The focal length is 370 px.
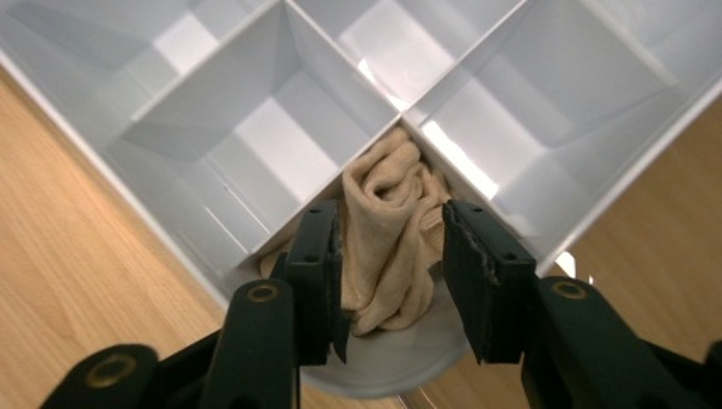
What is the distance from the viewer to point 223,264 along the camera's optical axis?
4.70 inches

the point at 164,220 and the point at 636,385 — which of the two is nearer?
the point at 636,385

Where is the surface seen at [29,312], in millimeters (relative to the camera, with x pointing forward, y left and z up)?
(175, 157, -51)

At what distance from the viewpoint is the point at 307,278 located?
0.227ft

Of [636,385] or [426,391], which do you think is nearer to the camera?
[636,385]

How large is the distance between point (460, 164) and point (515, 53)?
0.191 feet

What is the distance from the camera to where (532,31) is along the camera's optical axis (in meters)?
0.16

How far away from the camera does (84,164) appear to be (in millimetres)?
182

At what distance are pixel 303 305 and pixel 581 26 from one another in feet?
0.49

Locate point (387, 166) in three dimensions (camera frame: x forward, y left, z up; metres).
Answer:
(0.132, -0.010, 0.014)

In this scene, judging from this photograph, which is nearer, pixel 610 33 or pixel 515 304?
pixel 515 304

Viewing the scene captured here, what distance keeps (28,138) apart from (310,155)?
0.14 m

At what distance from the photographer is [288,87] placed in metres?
0.18

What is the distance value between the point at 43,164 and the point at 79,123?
0.340 ft

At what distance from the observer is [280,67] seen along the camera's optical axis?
0.552ft

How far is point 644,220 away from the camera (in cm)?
18.1

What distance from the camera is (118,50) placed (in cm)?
17.3
